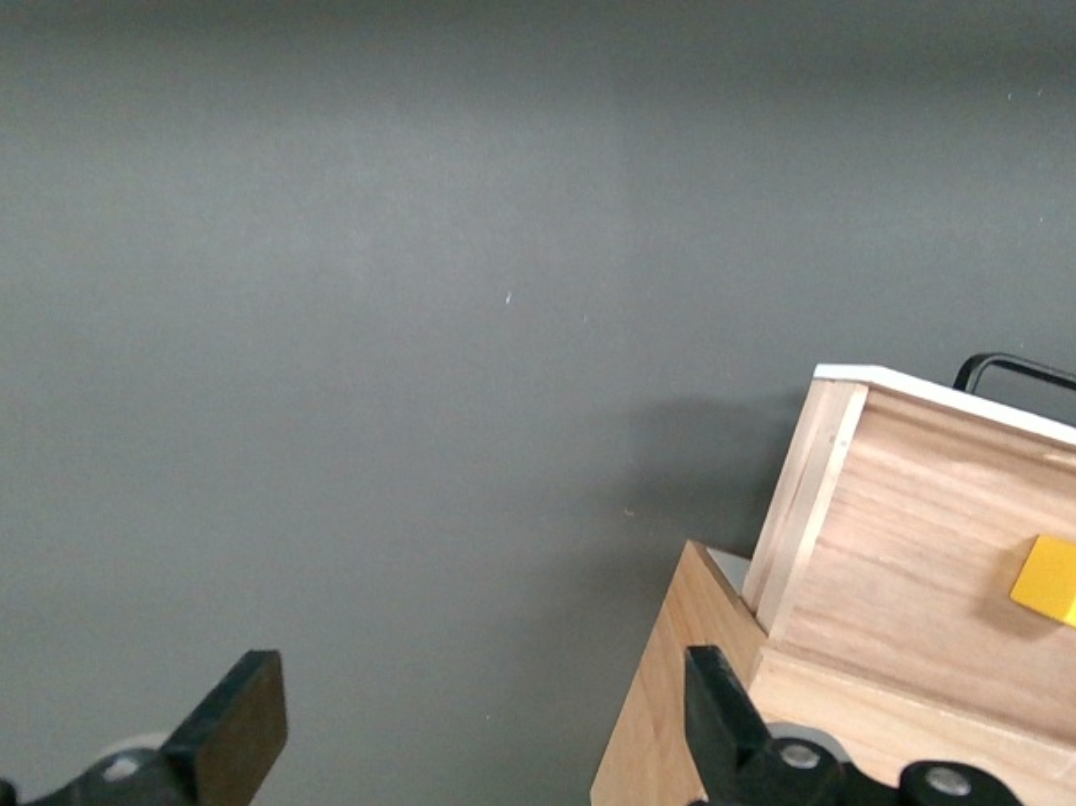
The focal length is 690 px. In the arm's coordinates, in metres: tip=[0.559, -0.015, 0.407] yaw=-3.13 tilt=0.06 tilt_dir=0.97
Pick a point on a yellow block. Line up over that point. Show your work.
Yellow block: at (1055, 577)
Spot straight below the gripper: (535, 440)
Gap right in the image ~ 0.334 m
Gap up in the image ~ -0.073 m
Image right, in the arm's axes = (cos(yaw), sin(yaw)) = (cos(-3.13), sin(-3.13)) = (-1.000, -0.012)
Image up, in the arm's axes = (-sin(yaw), cos(yaw)) = (0.012, -1.000)
Move = gap right * image right + gap up * image up = 0.334 * (-1.000, -0.012) + (-0.073) * (0.012, -1.000) = (-0.335, 0.069) m
New position = tip + move = (0.559, -0.015) + (-0.335, 0.069) = (0.224, 0.054) m
Length of the move = sqrt((-0.335)**2 + 0.069**2) = 0.342 m
Lined up to begin with (within 0.02 m)? 0.342 >= 0.02, so no
